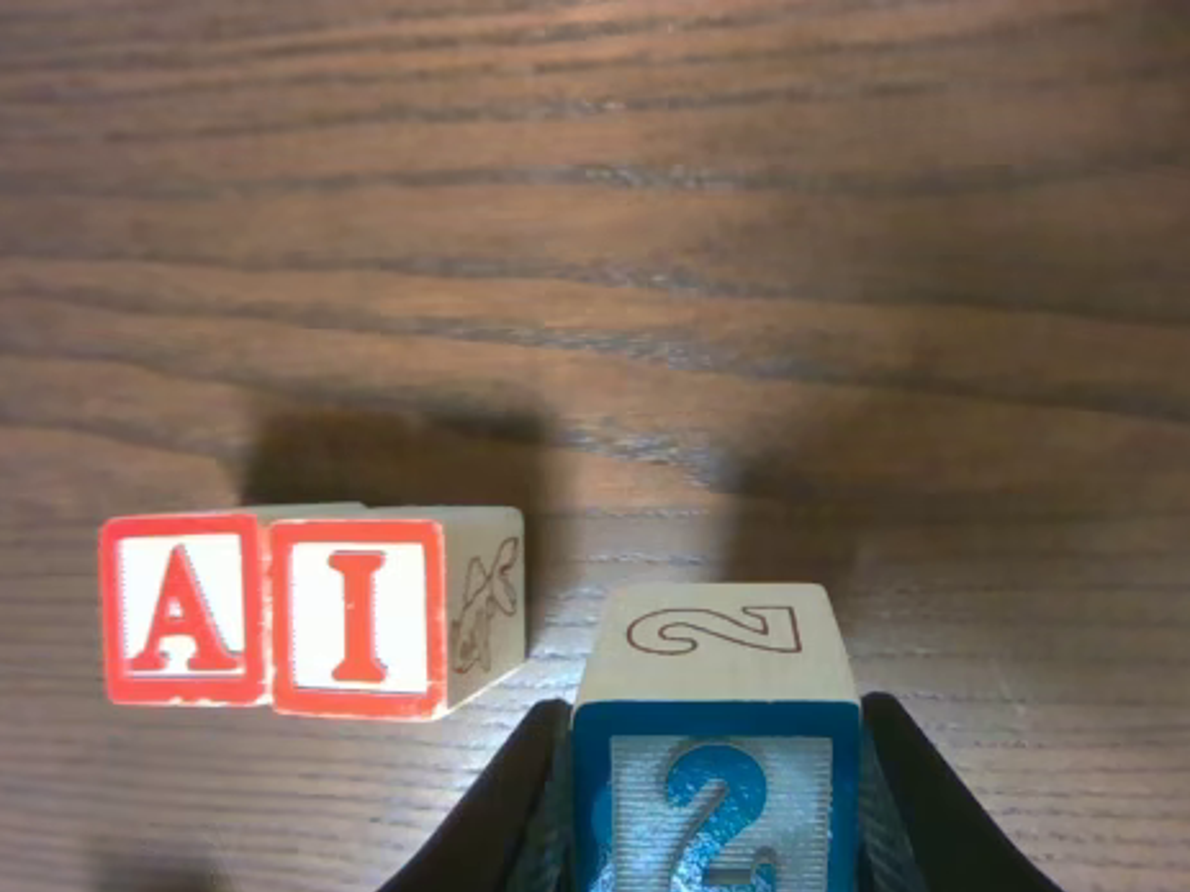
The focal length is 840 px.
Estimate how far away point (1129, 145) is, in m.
0.133
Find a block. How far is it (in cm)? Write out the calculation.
Location: (718, 721)
Endpoints: (574, 755), (857, 752)
Size in the image = √((857 - 574)² + (755 - 752)²) = 283 px
Actual size ≈ 2.6 cm
Depth = focal length × actual size / size in the image = 840 × 2.6 / 283 = 7.7 cm
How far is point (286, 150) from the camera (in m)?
0.162
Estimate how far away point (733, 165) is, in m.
0.145
